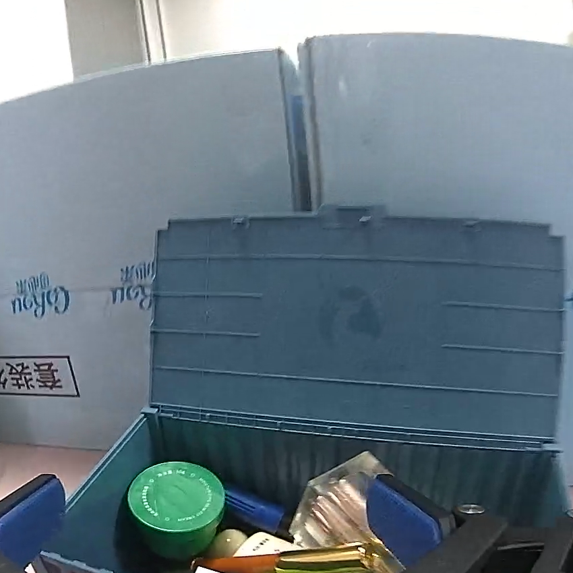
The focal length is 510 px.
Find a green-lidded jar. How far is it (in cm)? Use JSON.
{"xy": [174, 508], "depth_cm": 23.4}
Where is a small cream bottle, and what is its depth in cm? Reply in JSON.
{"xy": [232, 543], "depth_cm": 24.1}
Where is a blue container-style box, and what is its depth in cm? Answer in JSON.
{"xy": [100, 489], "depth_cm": 22.5}
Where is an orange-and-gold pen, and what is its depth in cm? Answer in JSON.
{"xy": [299, 561], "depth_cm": 18.3}
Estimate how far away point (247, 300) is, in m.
0.242
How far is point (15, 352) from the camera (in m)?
0.374
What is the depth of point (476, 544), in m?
0.074
